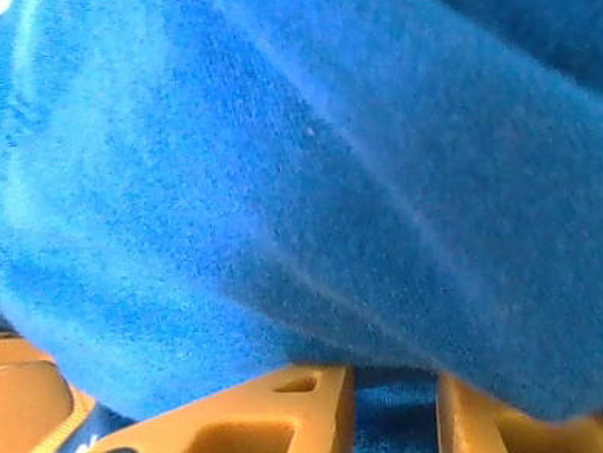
What vertical correction in the tool frame aligns the tool tip with the blue cloth near (x=368, y=78) (cm)? Leave out the unit. Positive means down.
-5.4
What's the depth to the blue cloth near (x=368, y=78) (cm)? Leave out the unit.
5.6
Lateral shift needed to align the end effector with the blue cloth near (x=368, y=78) (cm)? Leave out the unit. Use signs: + is left.
+0.3
